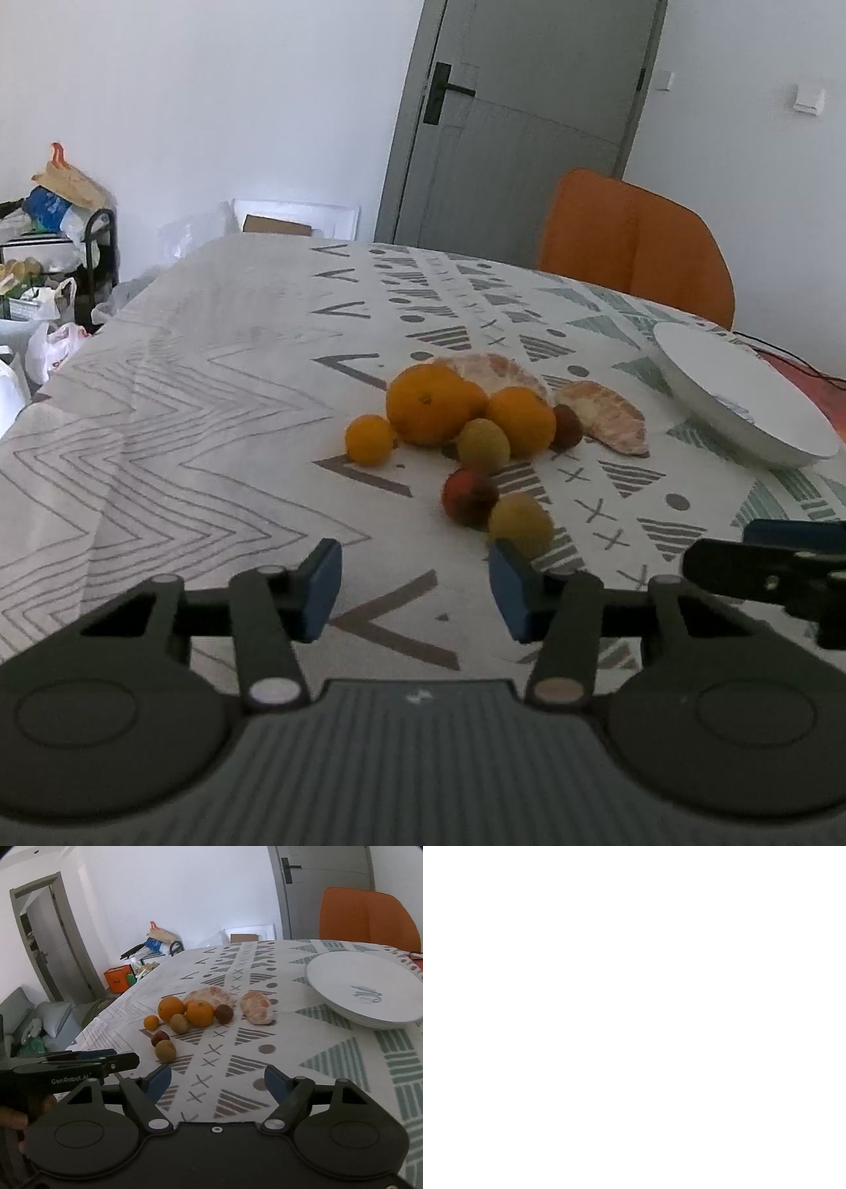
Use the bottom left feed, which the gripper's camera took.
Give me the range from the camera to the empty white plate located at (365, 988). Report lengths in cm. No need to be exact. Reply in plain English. The camera depth at the empty white plate located at (365, 988) is 25 centimetres.
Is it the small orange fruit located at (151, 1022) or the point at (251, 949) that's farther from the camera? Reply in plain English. Of the small orange fruit located at (151, 1022) and the point at (251, 949), the more remote from the camera is the point at (251, 949).
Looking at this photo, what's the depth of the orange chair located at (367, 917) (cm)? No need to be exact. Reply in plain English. The orange chair located at (367, 917) is at a depth of 53 centimetres.
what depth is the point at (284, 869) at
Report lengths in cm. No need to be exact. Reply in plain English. As far as I can tell, the point at (284, 869) is 117 centimetres from the camera.
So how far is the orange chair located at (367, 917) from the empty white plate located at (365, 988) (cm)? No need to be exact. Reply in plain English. The real-world distance between the orange chair located at (367, 917) and the empty white plate located at (365, 988) is approximately 59 centimetres.
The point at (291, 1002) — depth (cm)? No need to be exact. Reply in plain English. The range from the camera to the point at (291, 1002) is 27 centimetres.
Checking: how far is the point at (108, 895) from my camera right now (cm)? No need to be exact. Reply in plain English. Looking through the camera, the point at (108, 895) is about 174 centimetres away.
